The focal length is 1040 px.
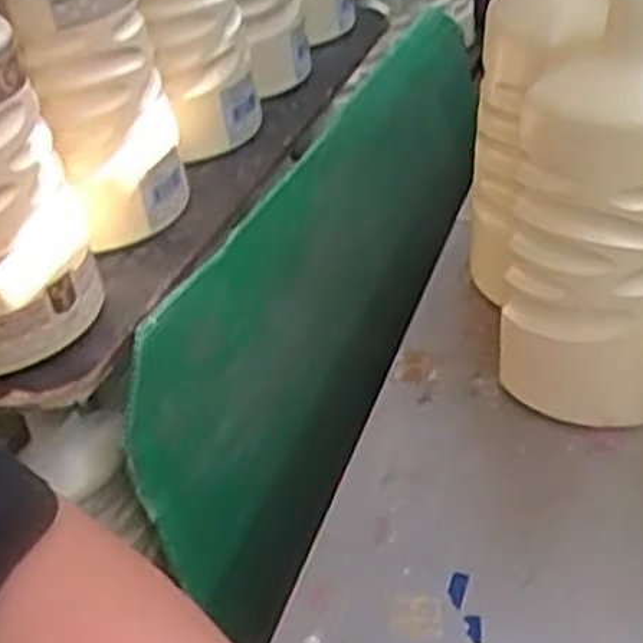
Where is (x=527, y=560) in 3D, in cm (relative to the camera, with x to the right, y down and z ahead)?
(9.2, 10.7, 46.1)

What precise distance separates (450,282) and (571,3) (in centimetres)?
21.0

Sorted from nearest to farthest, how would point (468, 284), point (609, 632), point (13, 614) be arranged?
1. point (13, 614)
2. point (609, 632)
3. point (468, 284)

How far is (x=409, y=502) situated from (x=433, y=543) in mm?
27

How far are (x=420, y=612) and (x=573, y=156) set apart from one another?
0.679ft

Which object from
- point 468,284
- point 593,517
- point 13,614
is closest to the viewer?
point 13,614

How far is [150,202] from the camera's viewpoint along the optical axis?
0.668 m

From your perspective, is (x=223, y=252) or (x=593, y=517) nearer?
(x=593, y=517)

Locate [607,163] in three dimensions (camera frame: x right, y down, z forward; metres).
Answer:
(0.123, -0.068, 0.437)

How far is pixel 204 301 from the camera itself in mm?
668

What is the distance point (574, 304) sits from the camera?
482 mm

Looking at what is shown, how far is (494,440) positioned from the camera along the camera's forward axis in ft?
1.734

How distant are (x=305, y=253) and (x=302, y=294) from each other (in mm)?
42

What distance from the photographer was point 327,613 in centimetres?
44.4

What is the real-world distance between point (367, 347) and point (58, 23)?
0.282 m

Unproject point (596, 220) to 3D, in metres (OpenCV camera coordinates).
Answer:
(0.122, -0.045, 0.453)

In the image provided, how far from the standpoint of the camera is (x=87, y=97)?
608 millimetres

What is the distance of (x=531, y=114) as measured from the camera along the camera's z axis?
45.5 cm

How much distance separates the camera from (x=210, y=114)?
2.424 ft

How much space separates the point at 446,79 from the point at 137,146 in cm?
35.1

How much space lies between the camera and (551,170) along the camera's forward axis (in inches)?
17.84

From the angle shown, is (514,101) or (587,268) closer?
(587,268)

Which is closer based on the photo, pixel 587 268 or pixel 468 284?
pixel 587 268
